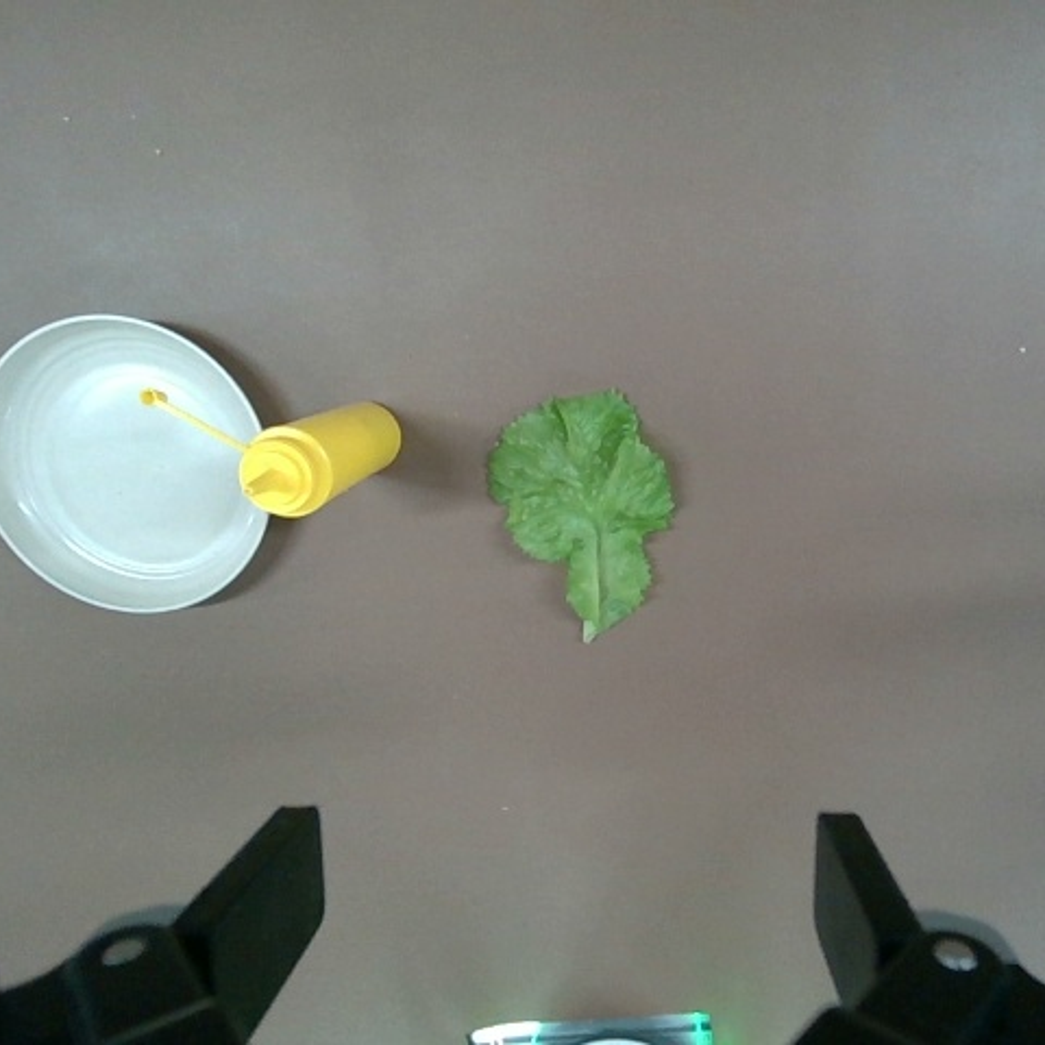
Prompt: I want to know how far the plate at (107, 490) is from the camera. I need it in m.
Response: about 0.574 m

Prompt: Determine whether the green lettuce leaf is narrower than 0.2 m. True or false?
Response: true

Prompt: the depth at the green lettuce leaf? I need it in m.
Response: about 0.560 m

